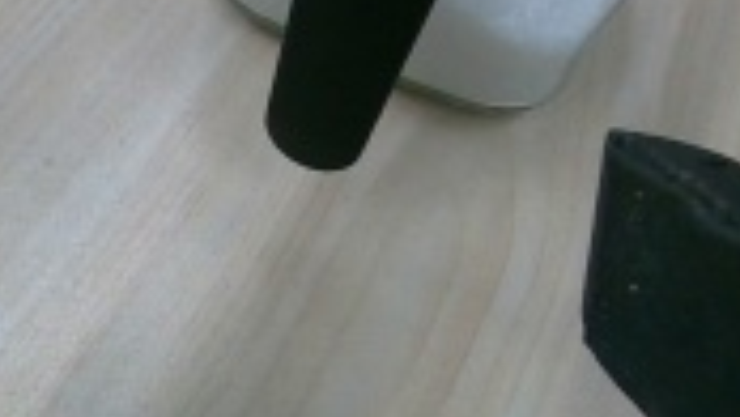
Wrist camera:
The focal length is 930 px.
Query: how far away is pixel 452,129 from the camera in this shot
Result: 17.4 centimeters
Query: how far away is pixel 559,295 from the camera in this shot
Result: 16.1 centimeters
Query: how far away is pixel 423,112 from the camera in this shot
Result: 17.4 centimeters
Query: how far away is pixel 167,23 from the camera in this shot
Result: 17.1 centimeters
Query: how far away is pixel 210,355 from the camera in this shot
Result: 14.1 centimeters
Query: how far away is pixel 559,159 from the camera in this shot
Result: 17.6 centimeters
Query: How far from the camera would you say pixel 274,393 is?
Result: 14.0 centimeters
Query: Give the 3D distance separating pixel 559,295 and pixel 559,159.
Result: 2.7 centimeters
